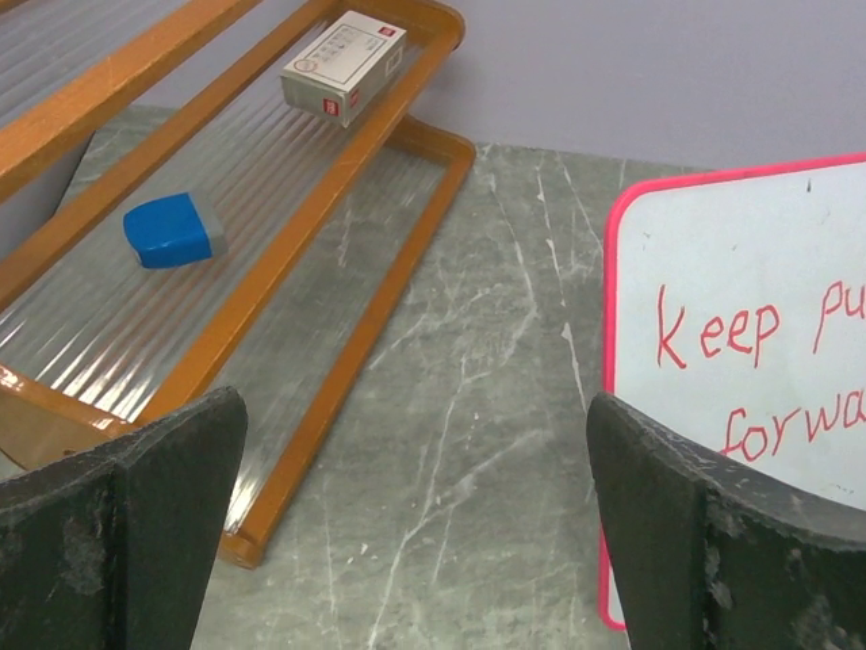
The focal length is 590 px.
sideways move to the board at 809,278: 23.7 cm to the right
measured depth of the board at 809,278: 36.4 cm
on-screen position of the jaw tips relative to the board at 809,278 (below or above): below
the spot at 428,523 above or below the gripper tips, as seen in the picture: below
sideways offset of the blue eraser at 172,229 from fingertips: 15.7 cm to the left
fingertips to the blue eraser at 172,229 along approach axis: 18.6 cm
